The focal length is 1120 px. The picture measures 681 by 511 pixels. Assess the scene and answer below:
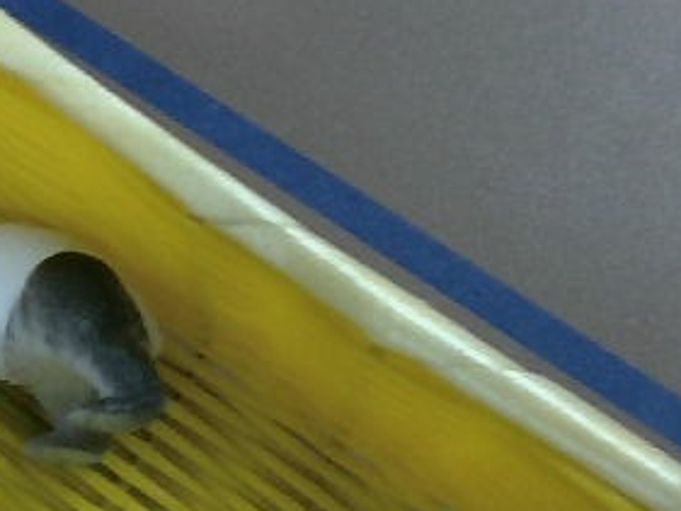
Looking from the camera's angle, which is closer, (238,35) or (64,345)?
(64,345)

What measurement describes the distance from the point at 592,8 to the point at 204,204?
0.433ft

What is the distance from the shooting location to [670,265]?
0.878 ft

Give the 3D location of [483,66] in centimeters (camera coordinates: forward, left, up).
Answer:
(27.3, -3.4, 4.6)

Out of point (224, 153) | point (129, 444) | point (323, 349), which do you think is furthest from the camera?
point (224, 153)

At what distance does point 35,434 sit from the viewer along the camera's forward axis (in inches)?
9.59

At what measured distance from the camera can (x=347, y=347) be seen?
200 millimetres

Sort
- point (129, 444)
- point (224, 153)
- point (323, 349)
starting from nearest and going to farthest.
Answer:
point (323, 349) < point (129, 444) < point (224, 153)

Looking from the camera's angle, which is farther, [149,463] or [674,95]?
[674,95]

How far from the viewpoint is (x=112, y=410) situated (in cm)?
20.5

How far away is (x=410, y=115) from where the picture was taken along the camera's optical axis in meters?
0.269

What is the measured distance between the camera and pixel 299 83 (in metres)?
0.268

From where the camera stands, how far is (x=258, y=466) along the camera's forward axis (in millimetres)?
246

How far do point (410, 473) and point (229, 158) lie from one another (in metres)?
0.085

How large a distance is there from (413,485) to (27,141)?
0.106 metres

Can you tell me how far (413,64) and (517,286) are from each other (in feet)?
0.194

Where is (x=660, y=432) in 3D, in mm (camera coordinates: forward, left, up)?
(260, -73, -40)

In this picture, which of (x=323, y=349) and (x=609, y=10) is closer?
(x=323, y=349)

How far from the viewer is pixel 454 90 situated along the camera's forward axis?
27.1 cm

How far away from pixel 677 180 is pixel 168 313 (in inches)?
4.94

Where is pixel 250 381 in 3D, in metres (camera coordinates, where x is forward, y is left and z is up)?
(0.244, 0.020, -0.028)

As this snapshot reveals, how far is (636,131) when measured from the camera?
273mm

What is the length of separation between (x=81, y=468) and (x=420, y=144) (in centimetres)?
10.8
